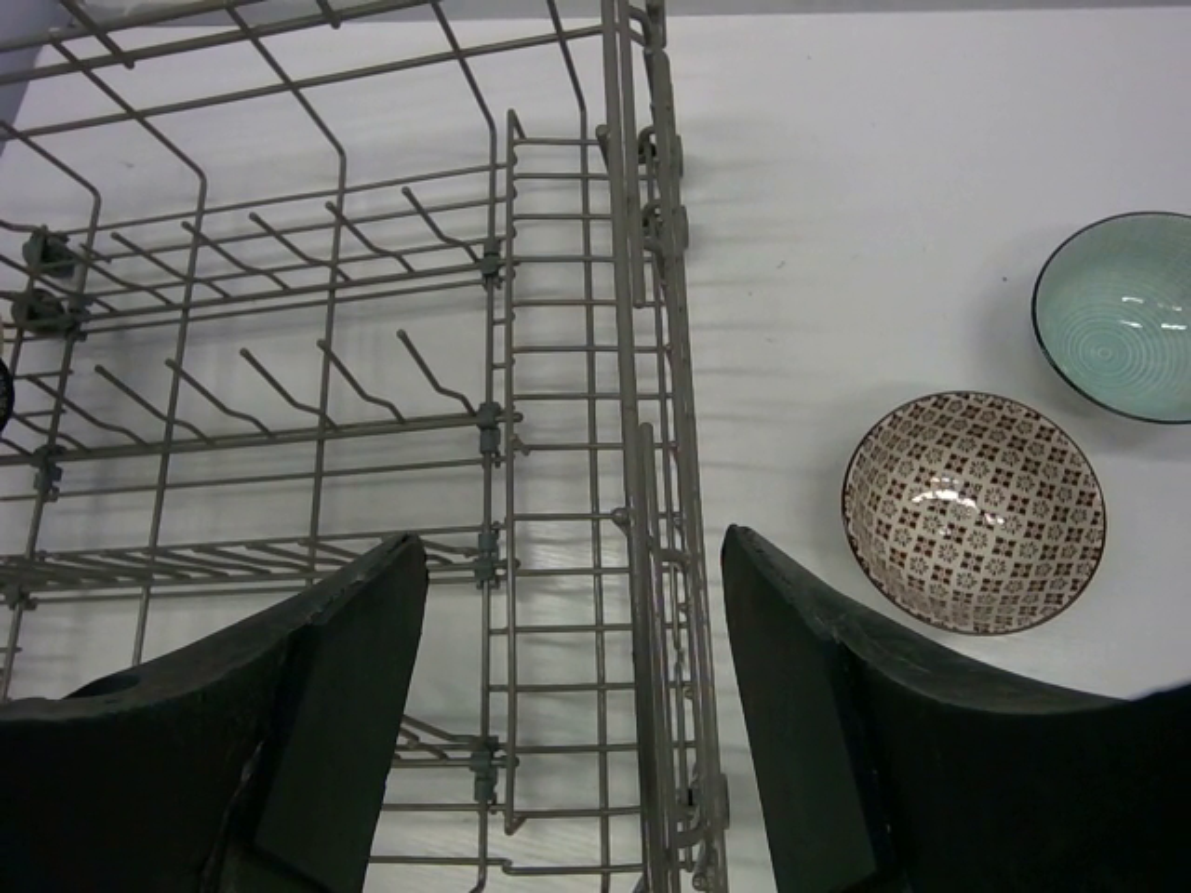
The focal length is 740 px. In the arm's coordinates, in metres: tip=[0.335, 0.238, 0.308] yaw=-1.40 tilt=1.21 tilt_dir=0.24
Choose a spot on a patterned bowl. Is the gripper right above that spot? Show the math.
Patterned bowl: pixel (974, 503)
Going straight down, the gripper lands at: (688, 645)
Gap right in the picture ≈ 0.156 m
Gap up in the picture ≈ 0.068 m
Picture right, in the arm's axes = (cos(yaw), sin(yaw)) = (cos(-1.40), sin(-1.40)) = (0.170, -0.985)
Picture up, in the arm's axes = (-sin(yaw), cos(yaw)) = (0.985, 0.170)
Move = gap right × picture right + gap up × picture up = 0.156 × (0.170, -0.985) + 0.068 × (0.985, 0.170) = (0.093, -0.142) m
Goal = tip + move = (0.335, 0.238) + (0.093, -0.142) = (0.428, 0.096) m
Distance to move = √(0.093² + (-0.142)²) = 0.170 m
Lined up (within 0.02 m)? 0.170 ≥ 0.02, so no
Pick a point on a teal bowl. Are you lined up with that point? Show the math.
Teal bowl: pixel (1113, 287)
Going straight down, the gripper lands at: (688, 645)
Gap right in the picture ≈ 0.236 m
Gap up in the picture ≈ 0.173 m
Picture right, in the arm's axes = (cos(yaw), sin(yaw)) = (cos(-1.40), sin(-1.40)) = (0.170, -0.985)
Picture up, in the arm's axes = (-sin(yaw), cos(yaw)) = (0.985, 0.170)
Move = gap right × picture right + gap up × picture up = 0.236 × (0.170, -0.985) + 0.173 × (0.985, 0.170) = (0.211, -0.203) m
Goal = tip + move = (0.335, 0.238) + (0.211, -0.203) = (0.546, 0.035) m
Distance to move = √(0.211² + (-0.203)²) = 0.293 m
Lined up (within 0.02 m)? 0.293 ≥ 0.02, so no
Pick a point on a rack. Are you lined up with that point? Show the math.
Rack: pixel (304, 339)
Going straight down, the gripper lands at: (688, 645)
Gap right in the picture ≈ -0.239 m
Gap up in the picture ≈ 0.199 m
Picture right, in the arm's axes = (cos(yaw), sin(yaw)) = (cos(-1.40), sin(-1.40)) = (0.170, -0.985)
Picture up, in the arm's axes = (-sin(yaw), cos(yaw)) = (0.985, 0.170)
Move = gap right × picture right + gap up × picture up = -0.239 × (0.170, -0.985) + 0.199 × (0.985, 0.170) = (0.155, 0.269) m
Goal = tip + move = (0.335, 0.238) + (0.155, 0.269) = (0.490, 0.507) m
Distance to move = √(0.155² + 0.269²) = 0.310 m
Lined up (within 0.02 m)? 0.310 ≥ 0.02, so no
